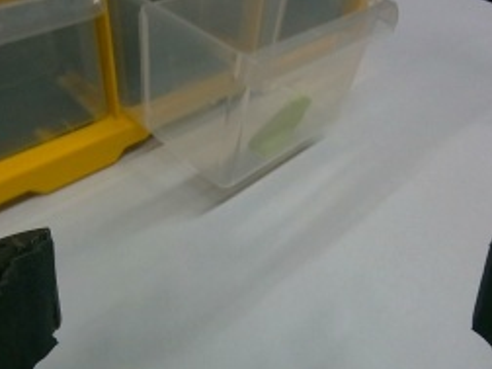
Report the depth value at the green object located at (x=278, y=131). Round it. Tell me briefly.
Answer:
It's roughly 24 centimeters from the lens.
